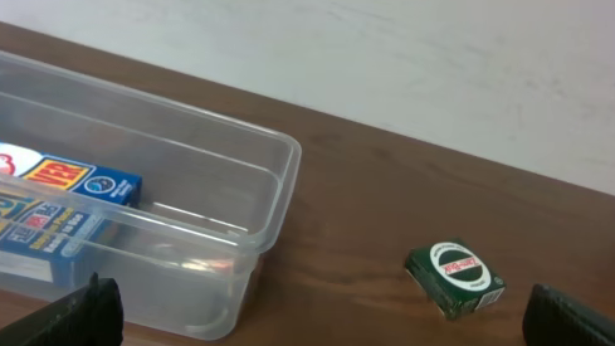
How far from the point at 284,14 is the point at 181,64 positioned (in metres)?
0.171

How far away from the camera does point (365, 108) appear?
0.606 meters

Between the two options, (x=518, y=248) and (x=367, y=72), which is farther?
(x=367, y=72)

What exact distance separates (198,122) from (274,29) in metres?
0.300

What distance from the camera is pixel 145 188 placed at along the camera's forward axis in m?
0.343

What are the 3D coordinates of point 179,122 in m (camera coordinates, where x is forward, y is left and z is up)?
(0.310, 0.096, 0.038)

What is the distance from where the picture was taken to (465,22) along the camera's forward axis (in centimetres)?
52.8

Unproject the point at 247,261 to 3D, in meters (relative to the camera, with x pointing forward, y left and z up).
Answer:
(0.221, 0.032, -0.047)

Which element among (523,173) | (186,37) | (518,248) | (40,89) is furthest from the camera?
(523,173)

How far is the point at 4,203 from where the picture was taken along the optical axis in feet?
0.713

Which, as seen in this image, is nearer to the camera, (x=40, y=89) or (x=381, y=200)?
(x=40, y=89)

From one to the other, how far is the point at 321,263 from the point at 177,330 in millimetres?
130

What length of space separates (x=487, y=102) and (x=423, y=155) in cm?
12.2

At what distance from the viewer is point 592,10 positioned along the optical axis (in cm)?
50.4

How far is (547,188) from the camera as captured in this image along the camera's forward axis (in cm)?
60.0

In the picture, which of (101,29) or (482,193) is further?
(101,29)

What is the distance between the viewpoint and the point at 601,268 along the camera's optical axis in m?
0.454

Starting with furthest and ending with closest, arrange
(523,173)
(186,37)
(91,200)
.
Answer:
(523,173) → (186,37) → (91,200)

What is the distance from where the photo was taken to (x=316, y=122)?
583 mm

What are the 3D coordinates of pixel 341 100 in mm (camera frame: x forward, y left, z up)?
(603, -51, 108)

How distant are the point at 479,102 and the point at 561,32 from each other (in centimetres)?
13.5

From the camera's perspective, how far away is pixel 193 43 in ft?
1.910

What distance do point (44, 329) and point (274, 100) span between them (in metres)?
0.552
